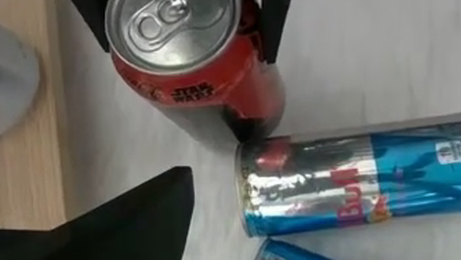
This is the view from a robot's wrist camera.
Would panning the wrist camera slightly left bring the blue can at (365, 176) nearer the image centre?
no
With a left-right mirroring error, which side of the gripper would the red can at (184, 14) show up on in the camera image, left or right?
right
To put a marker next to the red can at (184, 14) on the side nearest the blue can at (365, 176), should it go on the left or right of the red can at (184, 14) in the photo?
right
